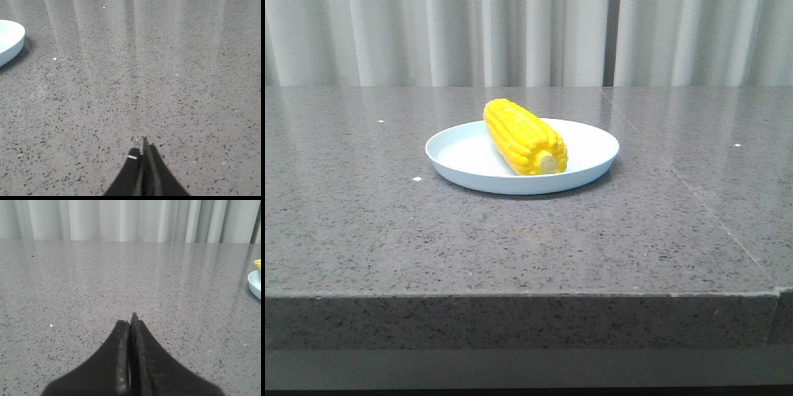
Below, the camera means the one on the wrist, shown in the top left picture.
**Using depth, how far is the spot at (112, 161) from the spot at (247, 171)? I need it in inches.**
distance from the spot at (112, 161) to the spot at (247, 171) is roughly 3.6 inches

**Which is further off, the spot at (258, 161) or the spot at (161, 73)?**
Depth comparison of the spot at (258, 161) and the spot at (161, 73): the farther is the spot at (161, 73).

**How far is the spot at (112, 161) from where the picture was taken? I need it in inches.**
In camera coordinates, the spot at (112, 161) has a depth of 7.1 inches.

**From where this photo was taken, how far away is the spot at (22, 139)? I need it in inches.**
By my estimate, the spot at (22, 139) is 8.1 inches from the camera.

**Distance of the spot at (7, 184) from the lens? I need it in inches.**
Looking through the camera, the spot at (7, 184) is about 6.8 inches away.

